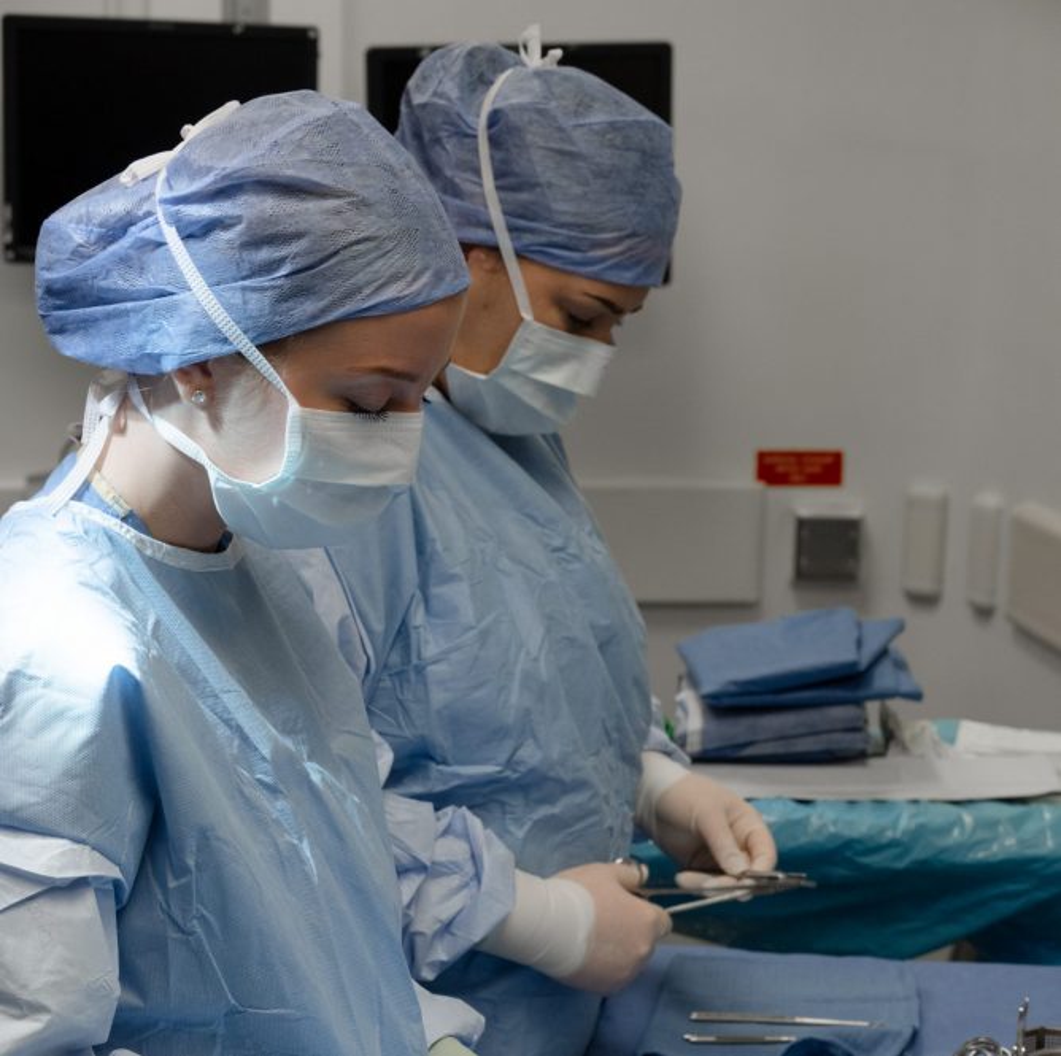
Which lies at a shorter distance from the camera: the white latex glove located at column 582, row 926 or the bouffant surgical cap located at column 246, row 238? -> The bouffant surgical cap.
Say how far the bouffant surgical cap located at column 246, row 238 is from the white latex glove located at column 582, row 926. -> 2.1 ft.
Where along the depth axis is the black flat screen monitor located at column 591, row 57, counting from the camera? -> 9.9 ft.
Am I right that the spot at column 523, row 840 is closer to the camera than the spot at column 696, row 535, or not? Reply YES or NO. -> YES.
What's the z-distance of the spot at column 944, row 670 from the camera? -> 11.3 ft.
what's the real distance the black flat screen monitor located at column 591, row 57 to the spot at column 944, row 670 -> 3.3 ft.
